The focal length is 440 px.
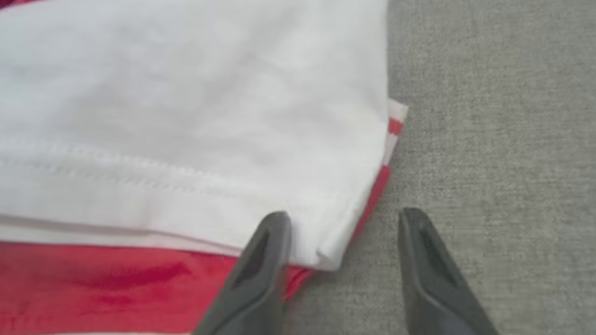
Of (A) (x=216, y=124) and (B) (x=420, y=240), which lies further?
(A) (x=216, y=124)

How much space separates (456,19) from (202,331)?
0.434 ft

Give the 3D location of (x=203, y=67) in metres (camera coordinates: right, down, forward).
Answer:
(-0.023, -0.025, 0.114)

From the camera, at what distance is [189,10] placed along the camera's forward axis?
0.375ft

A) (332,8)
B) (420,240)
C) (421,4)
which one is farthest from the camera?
(421,4)

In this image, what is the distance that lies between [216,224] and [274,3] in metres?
0.057

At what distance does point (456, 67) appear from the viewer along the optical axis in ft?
0.458

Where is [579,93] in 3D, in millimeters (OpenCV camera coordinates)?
(81, -22, 122)

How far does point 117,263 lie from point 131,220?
0.011 metres

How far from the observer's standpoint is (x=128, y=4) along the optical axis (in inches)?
4.57

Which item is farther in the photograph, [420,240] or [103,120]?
[103,120]

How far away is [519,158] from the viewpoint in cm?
11.4

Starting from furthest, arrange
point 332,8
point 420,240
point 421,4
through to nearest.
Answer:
point 421,4
point 332,8
point 420,240

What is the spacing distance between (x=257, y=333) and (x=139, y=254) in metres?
0.048

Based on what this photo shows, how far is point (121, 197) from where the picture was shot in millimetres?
115

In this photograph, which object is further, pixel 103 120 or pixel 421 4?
pixel 421 4

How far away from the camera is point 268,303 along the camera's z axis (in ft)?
0.275

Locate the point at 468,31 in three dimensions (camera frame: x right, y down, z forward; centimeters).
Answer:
(5.8, -4.6, 14.8)

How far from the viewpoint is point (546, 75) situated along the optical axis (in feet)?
0.422

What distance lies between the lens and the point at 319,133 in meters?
0.111

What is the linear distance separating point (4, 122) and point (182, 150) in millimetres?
41

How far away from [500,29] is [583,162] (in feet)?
0.191

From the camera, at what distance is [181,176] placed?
0.118 meters
